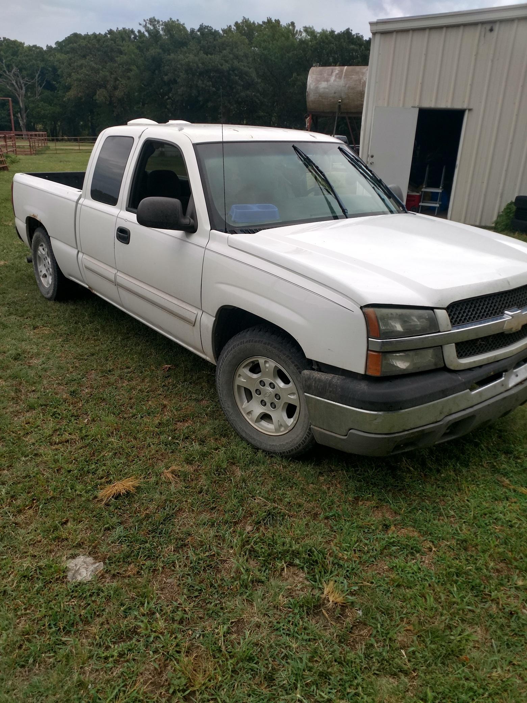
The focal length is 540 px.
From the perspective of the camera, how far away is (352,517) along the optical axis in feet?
9.11

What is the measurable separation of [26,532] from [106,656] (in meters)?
0.88

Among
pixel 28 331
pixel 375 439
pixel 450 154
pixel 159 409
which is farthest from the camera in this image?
pixel 450 154

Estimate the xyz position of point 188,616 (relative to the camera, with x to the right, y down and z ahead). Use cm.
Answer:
(-31, 109, 221)

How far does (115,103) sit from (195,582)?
6489cm

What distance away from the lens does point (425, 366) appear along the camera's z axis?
2.59 meters

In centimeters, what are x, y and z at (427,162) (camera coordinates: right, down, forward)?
(408, -471, 1338)

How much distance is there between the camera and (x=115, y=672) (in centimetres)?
199

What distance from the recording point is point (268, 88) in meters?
57.1

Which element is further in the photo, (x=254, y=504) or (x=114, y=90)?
(x=114, y=90)

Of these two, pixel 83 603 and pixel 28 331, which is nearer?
pixel 83 603

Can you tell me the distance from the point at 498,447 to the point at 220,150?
8.67 ft

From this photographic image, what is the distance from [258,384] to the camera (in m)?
3.21

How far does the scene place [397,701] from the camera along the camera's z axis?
1886 mm

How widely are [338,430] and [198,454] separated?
993 millimetres

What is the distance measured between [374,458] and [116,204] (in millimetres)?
2754

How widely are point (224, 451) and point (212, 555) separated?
83cm

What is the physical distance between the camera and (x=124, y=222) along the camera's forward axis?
4.08 meters

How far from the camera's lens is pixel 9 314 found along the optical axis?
5.54 metres

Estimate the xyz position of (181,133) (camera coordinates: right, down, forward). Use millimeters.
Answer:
(-569, -1508, 3717)

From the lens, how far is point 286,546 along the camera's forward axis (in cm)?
257

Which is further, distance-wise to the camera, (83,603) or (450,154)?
(450,154)

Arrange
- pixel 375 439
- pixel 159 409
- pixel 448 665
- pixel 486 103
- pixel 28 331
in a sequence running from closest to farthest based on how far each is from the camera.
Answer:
pixel 448 665 < pixel 375 439 < pixel 159 409 < pixel 28 331 < pixel 486 103
